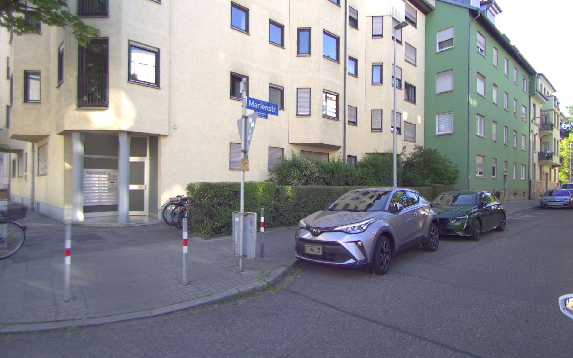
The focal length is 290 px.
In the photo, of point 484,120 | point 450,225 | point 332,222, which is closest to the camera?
point 332,222

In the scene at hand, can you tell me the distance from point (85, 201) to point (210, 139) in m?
4.92

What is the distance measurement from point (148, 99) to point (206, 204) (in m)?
4.22

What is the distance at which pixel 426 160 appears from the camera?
17.6 meters

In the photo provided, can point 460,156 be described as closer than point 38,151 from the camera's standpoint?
No

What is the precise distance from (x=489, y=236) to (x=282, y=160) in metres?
7.48

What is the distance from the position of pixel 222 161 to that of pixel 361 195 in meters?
6.13

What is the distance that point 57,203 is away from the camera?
10325 millimetres

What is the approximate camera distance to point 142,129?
37.3 feet

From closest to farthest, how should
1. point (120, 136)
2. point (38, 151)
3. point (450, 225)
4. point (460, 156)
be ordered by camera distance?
point (450, 225) → point (120, 136) → point (38, 151) → point (460, 156)

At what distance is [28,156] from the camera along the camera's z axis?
50.0 ft

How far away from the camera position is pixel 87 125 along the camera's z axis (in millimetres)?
9400

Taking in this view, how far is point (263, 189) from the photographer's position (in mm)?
8787

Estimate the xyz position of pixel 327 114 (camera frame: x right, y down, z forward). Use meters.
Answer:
(1.85, -3.05, 13.97)

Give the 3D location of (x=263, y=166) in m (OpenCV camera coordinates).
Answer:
(-1.08, -0.63, 12.81)

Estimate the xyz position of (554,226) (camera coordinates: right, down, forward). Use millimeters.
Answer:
(9569, 1566, 10585)

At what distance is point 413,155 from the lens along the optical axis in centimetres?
1786

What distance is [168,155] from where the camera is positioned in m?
10.1

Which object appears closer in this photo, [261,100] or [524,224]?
[261,100]

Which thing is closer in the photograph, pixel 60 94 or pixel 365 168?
pixel 60 94

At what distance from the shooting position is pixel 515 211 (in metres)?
16.2

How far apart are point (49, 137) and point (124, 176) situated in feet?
14.9

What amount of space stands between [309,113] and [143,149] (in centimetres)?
713
